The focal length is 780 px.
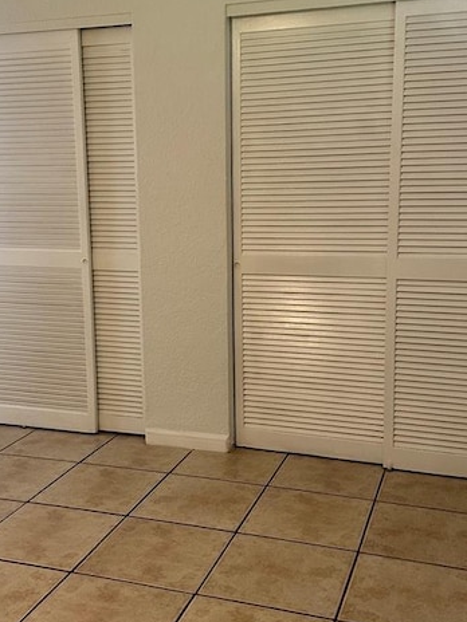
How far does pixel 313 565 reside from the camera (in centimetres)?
277

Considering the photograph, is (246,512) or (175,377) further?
(175,377)

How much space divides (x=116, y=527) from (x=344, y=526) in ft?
2.89

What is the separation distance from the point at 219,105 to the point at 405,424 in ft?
5.43

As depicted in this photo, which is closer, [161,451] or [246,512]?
[246,512]

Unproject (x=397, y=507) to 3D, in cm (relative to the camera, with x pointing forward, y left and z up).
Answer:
(322, -66, -79)

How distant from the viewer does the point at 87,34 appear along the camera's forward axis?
3697 mm

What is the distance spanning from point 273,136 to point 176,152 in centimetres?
45

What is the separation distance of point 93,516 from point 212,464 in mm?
714

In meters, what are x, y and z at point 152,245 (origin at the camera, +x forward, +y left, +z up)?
(3.73, 0.39, 0.31)

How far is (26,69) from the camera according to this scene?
3793 millimetres

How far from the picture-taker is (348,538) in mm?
2960

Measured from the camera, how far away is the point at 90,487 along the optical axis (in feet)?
11.2

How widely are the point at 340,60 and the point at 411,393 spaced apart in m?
1.48

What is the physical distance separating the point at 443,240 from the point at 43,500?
201 cm

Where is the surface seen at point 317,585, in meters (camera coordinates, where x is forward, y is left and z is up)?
(2.64, -0.28, -0.91)

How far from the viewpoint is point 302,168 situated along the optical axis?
3.52m

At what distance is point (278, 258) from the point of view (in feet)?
11.9

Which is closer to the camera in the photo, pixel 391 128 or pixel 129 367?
pixel 391 128

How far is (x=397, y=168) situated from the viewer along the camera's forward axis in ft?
11.0

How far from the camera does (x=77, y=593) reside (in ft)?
8.46
